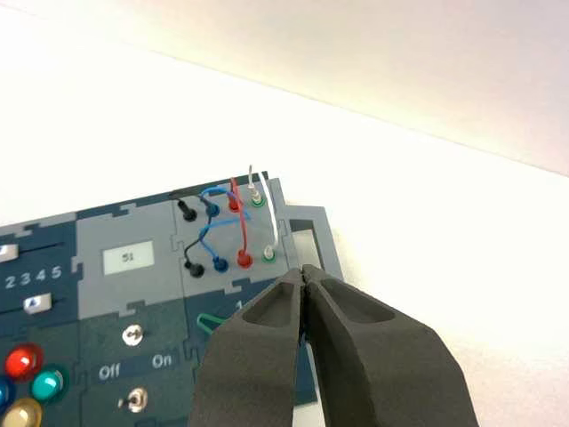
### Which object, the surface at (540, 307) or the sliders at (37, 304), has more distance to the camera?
surface at (540, 307)

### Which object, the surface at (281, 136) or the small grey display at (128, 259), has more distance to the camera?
surface at (281, 136)

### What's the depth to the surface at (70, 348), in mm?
332

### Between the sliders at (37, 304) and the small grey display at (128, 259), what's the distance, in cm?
8.6

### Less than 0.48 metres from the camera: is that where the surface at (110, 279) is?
yes

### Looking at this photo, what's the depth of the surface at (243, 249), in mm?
355

